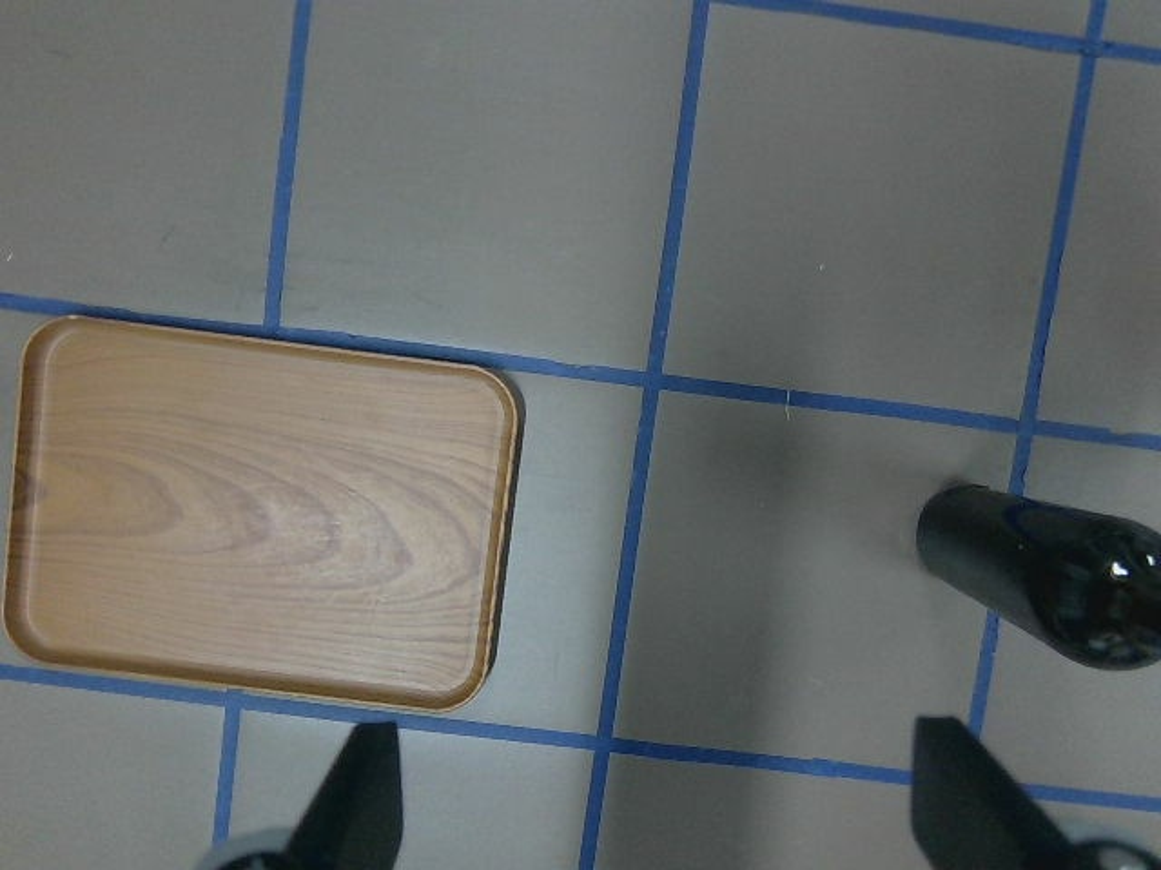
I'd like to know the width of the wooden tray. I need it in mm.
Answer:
311 millimeters
